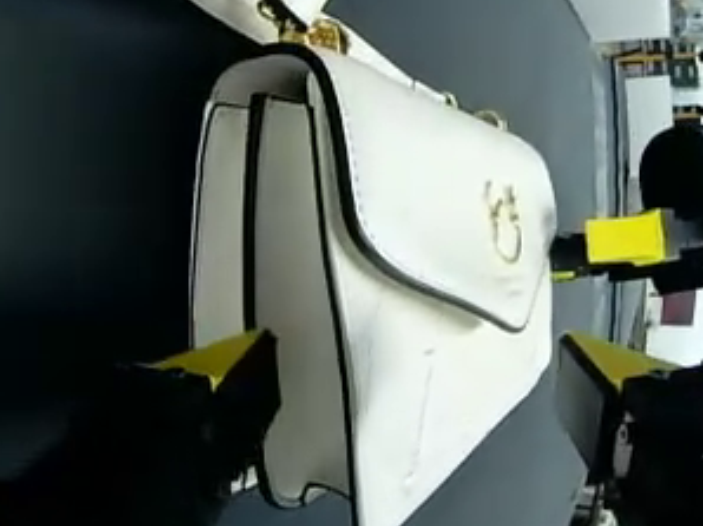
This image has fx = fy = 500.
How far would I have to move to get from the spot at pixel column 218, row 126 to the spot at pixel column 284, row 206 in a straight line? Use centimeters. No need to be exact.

4 centimeters.

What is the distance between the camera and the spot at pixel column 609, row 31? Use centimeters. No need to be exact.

64 centimeters.

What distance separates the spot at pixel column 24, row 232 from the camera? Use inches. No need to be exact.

4 inches.

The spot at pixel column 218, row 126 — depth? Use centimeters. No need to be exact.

14 centimeters.

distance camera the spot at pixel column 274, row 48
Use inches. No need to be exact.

5 inches.

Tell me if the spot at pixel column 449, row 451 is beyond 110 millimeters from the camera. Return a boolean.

True

